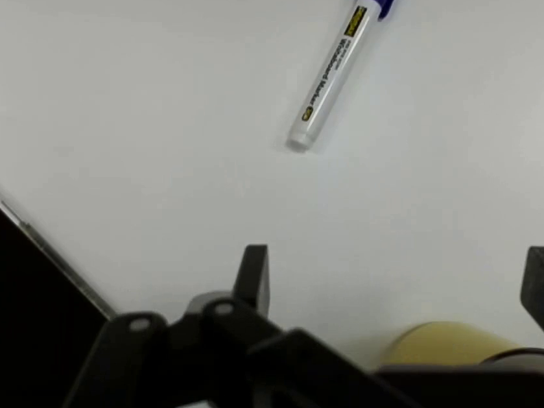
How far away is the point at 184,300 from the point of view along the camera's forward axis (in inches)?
10.69

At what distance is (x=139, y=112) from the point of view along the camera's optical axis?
0.889 ft

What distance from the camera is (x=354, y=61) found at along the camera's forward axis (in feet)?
0.92

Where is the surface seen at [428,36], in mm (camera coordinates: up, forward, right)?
(104, 288, 97)

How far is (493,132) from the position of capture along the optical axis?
0.29 m

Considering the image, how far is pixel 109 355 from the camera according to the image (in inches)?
3.95

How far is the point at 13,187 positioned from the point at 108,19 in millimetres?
105

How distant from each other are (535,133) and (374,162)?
0.11 metres

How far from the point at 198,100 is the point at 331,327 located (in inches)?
5.97

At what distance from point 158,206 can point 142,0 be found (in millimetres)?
115

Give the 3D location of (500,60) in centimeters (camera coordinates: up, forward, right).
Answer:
(9.1, 29.2, 14.5)

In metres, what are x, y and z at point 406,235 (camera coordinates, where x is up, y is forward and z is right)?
(-0.019, 0.283, 0.082)

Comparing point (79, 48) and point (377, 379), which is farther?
point (79, 48)

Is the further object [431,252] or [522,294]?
[431,252]

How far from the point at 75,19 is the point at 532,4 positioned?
277 mm

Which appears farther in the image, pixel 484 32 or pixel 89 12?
pixel 484 32

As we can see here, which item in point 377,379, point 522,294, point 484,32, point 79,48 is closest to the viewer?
point 377,379

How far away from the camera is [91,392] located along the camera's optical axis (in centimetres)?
9.0

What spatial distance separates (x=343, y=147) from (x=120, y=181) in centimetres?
12.7

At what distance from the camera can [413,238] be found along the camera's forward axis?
0.28m

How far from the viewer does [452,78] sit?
288mm

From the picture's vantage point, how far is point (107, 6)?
0.889 ft

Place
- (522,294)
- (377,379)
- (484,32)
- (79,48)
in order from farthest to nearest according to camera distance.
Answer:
(484,32) → (79,48) → (522,294) → (377,379)
